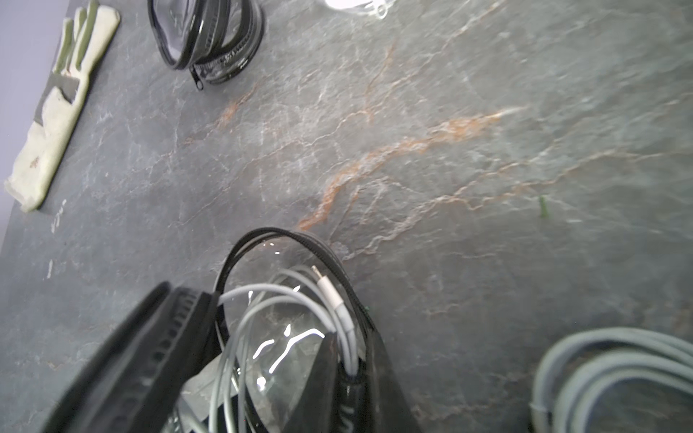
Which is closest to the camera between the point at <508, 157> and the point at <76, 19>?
the point at <508, 157>

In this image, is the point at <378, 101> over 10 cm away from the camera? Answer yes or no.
yes

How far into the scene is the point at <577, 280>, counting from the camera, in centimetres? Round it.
9 cm

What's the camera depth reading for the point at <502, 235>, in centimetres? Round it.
10 cm

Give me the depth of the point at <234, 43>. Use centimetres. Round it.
17 cm

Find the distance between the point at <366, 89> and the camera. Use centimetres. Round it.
14 cm

